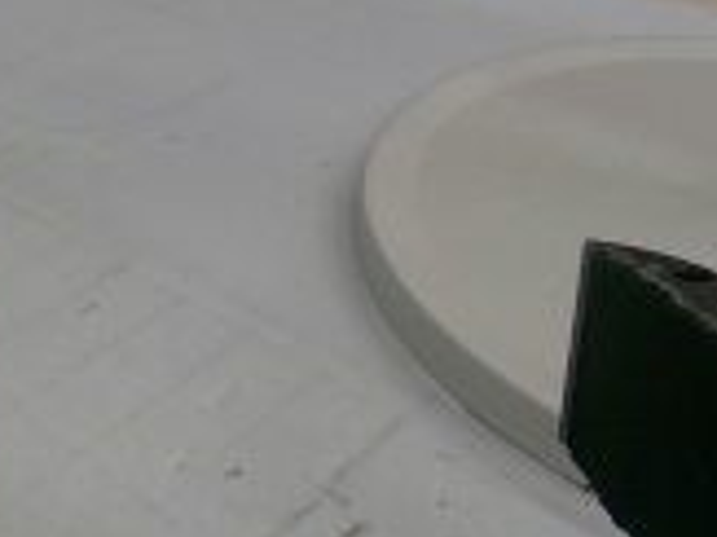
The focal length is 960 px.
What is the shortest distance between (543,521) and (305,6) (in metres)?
0.258

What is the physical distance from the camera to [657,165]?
25.4 cm

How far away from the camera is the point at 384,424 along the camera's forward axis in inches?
7.30

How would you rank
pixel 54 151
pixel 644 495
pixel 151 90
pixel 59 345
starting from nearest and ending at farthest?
pixel 644 495 → pixel 59 345 → pixel 54 151 → pixel 151 90

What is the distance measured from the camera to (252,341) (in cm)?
20.3

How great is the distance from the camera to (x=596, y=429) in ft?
0.352

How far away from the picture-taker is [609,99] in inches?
11.25

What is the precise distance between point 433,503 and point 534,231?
7.8 cm

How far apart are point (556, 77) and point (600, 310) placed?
0.675 feet

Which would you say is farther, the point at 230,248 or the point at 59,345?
the point at 230,248

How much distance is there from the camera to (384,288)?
21.1cm

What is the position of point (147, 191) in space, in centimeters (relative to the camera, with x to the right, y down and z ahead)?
(-5.7, -2.1, 25.1)

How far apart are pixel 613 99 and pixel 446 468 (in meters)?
0.147

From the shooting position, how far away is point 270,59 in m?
0.331

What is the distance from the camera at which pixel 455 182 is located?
24.1cm

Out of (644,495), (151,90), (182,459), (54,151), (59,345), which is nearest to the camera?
(644,495)

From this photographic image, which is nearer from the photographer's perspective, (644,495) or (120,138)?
(644,495)

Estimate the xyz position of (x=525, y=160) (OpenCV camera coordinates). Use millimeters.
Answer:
(40, -27, 253)

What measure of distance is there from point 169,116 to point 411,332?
0.127m

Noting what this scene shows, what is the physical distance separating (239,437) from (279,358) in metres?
0.025

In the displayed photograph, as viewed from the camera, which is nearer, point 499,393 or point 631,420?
point 631,420

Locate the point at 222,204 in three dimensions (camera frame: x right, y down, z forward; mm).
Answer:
(-36, -17, 248)

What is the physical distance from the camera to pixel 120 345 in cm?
19.8
